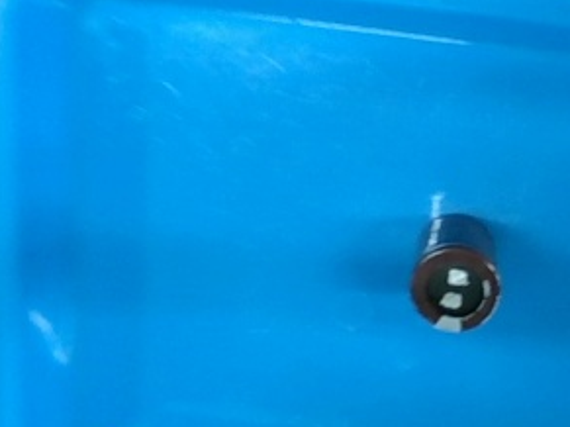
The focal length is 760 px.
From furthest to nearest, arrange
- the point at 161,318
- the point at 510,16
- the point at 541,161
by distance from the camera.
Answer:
1. the point at 161,318
2. the point at 541,161
3. the point at 510,16

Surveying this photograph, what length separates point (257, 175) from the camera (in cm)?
29.4

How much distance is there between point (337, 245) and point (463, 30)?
94 millimetres

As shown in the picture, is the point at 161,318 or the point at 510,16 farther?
the point at 161,318

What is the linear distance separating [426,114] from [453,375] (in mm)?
105

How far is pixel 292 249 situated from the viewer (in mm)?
299

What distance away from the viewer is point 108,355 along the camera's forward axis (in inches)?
12.91

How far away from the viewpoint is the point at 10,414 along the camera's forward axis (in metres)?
0.312

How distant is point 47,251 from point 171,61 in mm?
88

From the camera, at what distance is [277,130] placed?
0.288 meters

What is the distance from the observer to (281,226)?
297 mm

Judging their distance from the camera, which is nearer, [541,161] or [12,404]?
[541,161]

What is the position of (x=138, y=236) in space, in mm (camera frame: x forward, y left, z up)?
(311, 56, -9)

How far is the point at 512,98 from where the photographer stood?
0.873ft

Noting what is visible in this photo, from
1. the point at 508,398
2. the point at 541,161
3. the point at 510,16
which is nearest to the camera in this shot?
the point at 510,16

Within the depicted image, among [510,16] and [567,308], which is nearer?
[510,16]

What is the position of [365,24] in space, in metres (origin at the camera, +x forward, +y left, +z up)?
(0.269, -0.029, 0.067)

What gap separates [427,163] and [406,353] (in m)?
0.078

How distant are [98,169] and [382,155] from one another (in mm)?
110

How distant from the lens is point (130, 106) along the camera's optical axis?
29.8 cm

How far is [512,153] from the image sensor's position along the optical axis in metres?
0.271

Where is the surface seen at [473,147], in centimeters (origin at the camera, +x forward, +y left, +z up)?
(27.4, -6.9, 2.4)

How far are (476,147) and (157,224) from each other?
12.7 cm
